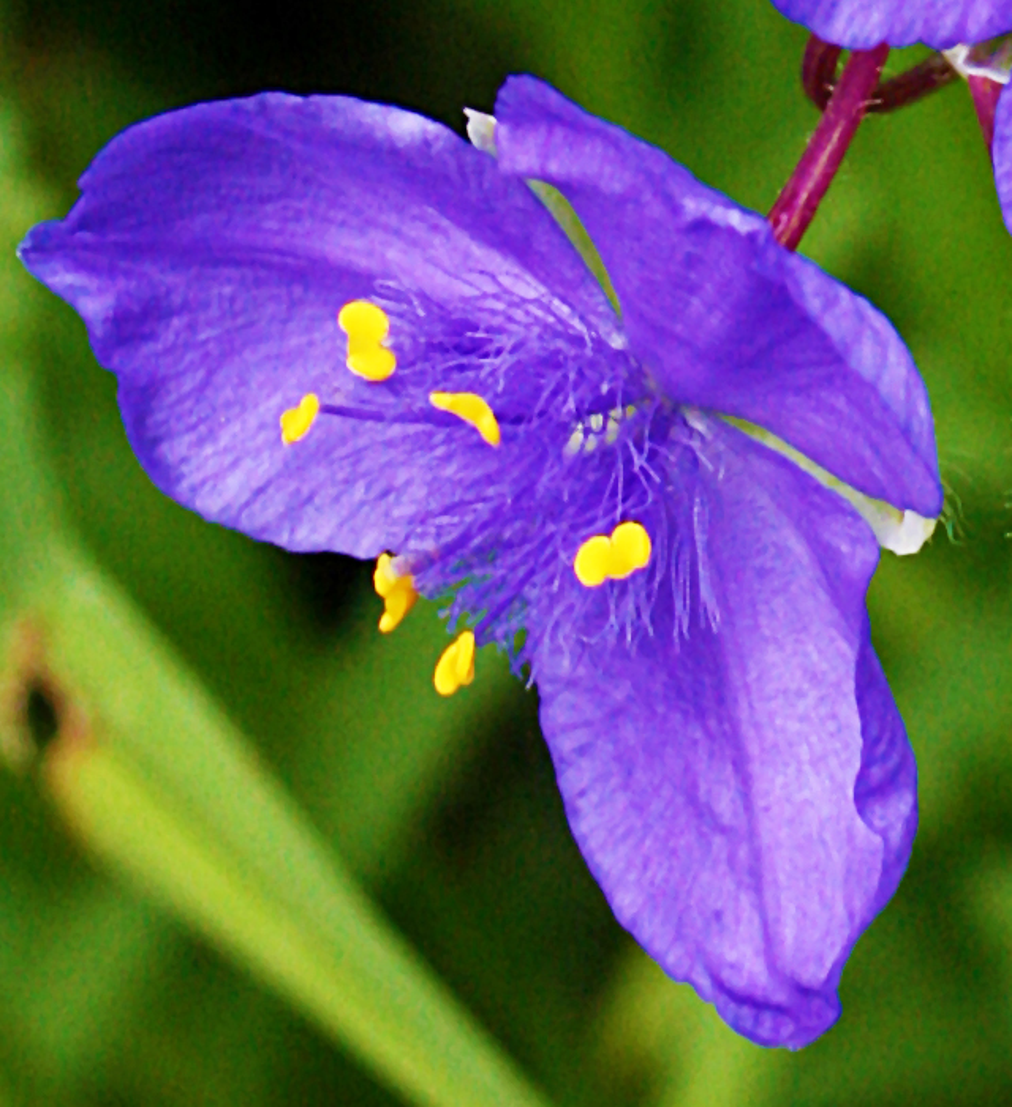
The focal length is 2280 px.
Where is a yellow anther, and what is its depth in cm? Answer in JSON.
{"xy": [367, 340], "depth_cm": 6.1}
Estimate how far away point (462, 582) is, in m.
0.07
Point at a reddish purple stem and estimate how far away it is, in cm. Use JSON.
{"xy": [827, 146], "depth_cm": 5.8}
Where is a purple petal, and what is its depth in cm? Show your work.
Location: (747, 753)
Edges: (742, 1033), (751, 445)
Size in the image = sqrt((751 - 742)^2 + (1033 - 445)^2) = 588 px
Physical size ≈ 1.6 cm
Distance = focal length * physical size / size in the image = 2280 * 1.6 / 588 = 6.2 cm
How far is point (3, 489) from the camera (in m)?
0.08
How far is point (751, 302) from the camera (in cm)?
5.3
